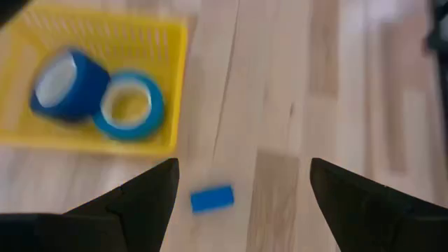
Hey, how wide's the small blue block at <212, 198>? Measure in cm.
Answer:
1.7 centimeters
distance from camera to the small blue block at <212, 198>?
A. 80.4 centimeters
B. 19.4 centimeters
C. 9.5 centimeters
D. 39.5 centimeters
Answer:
B
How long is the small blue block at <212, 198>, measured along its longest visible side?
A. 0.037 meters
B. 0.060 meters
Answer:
A
